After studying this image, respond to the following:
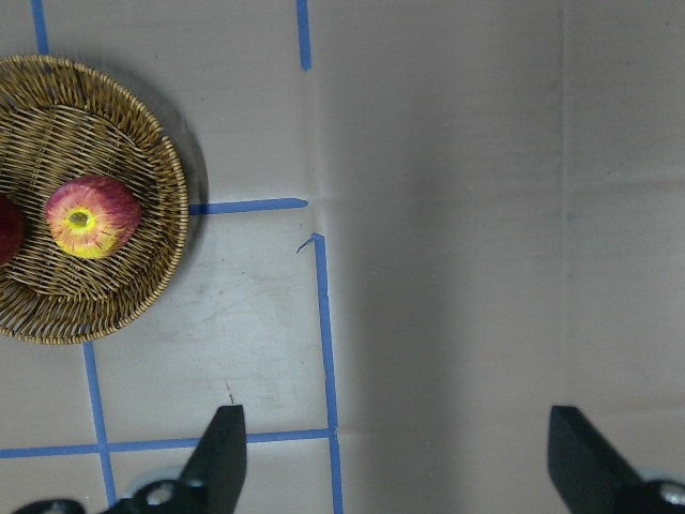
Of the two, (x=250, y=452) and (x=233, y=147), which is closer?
(x=233, y=147)

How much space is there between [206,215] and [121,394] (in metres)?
0.209

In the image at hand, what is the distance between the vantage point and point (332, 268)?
0.495 m

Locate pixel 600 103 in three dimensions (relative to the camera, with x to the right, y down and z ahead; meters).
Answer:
(0.234, -0.145, 0.469)

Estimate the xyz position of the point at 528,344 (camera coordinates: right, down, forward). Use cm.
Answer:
(18.1, 8.9, 51.2)

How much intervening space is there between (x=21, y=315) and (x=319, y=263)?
29.1cm

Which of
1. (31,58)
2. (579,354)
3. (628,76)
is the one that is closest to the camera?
(31,58)

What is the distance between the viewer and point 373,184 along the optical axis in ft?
1.578

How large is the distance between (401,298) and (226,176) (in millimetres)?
209

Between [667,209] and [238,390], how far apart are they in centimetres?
46.7

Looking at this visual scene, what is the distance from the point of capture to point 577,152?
18.76 inches

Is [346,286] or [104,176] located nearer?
[104,176]

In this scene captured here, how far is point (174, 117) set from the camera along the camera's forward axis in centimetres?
46.6

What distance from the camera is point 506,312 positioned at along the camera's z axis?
50.5 cm

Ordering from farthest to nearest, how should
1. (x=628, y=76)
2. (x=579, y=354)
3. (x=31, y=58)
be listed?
(x=579, y=354)
(x=628, y=76)
(x=31, y=58)

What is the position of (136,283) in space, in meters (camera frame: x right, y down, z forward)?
(-0.209, 0.025, 0.485)

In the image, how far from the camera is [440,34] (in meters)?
0.456

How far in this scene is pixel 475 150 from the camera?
476mm

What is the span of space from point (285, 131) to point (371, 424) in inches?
12.26

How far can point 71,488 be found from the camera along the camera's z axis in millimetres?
534

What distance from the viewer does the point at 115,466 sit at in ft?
1.741

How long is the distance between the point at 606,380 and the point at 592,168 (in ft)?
0.725

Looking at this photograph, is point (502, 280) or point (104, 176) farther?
point (502, 280)
